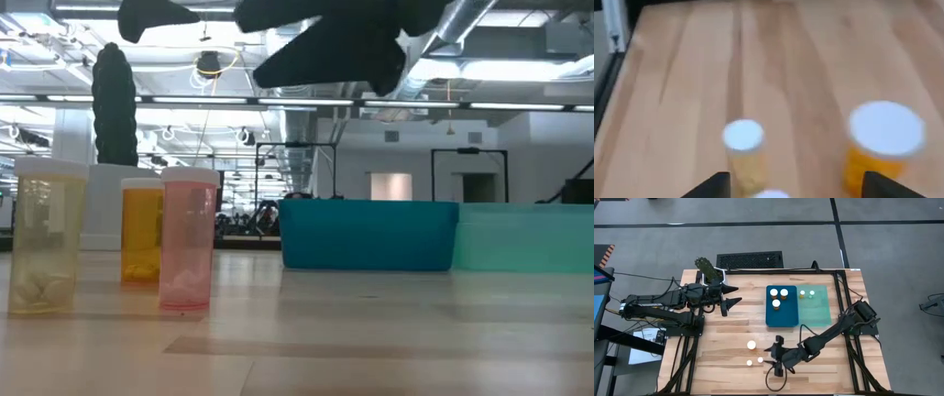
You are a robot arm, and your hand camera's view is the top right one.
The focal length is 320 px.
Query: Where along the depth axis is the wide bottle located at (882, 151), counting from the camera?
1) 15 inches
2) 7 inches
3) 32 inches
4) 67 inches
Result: 2
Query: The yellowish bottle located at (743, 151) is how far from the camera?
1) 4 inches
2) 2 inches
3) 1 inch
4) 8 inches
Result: 4
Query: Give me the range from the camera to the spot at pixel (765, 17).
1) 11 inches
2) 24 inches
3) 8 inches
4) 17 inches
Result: 4
